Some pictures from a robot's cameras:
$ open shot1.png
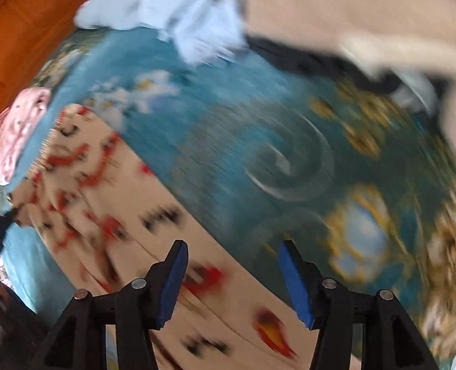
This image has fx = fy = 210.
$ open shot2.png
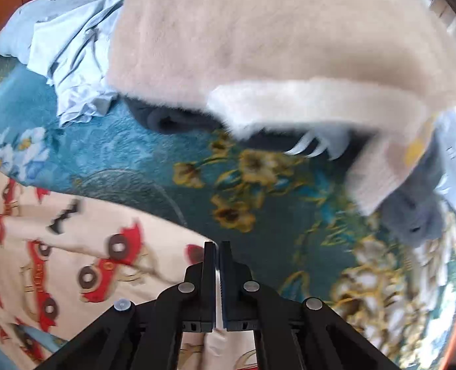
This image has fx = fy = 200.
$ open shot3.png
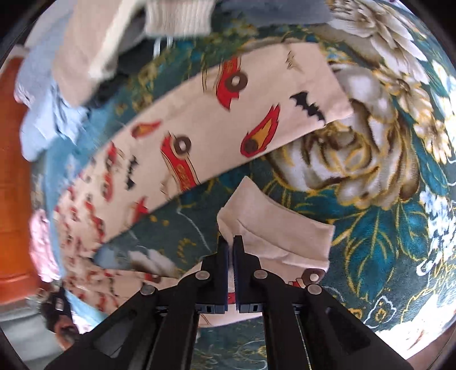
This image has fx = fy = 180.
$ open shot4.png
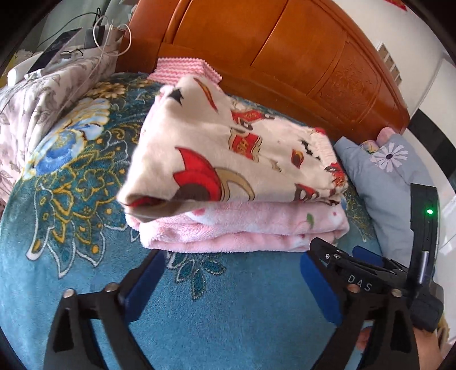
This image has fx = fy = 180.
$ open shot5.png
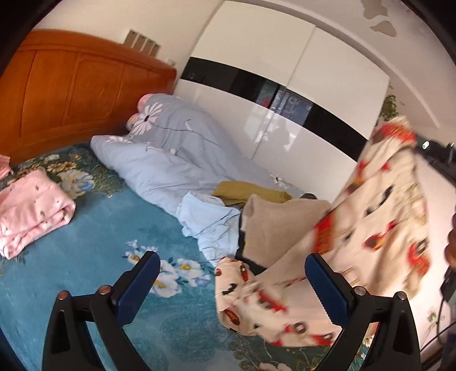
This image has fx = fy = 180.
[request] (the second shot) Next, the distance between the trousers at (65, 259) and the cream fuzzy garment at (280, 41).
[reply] 23.8 centimeters.
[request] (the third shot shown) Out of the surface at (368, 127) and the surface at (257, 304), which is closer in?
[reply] The surface at (257, 304).
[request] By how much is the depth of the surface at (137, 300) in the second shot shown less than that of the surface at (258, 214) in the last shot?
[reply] 40.3 centimeters.
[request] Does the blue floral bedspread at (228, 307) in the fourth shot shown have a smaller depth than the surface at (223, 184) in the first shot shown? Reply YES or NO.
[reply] YES.
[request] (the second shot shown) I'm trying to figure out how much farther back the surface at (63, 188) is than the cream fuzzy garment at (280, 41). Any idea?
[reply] 5.3 centimeters.
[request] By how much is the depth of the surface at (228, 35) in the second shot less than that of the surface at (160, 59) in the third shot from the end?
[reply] 7.7 centimeters.
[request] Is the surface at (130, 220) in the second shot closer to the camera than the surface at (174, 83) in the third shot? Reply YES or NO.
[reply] YES.
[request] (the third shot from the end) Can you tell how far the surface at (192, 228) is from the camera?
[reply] 17.1 centimeters.
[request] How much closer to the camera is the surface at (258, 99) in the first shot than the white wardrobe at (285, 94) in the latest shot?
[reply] 118.8 centimeters.
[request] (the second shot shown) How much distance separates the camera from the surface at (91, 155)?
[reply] 17.1 centimeters.
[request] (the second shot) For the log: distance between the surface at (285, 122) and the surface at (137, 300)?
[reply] 16.4 centimeters.
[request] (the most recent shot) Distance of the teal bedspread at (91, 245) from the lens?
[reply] 32.9 centimeters.
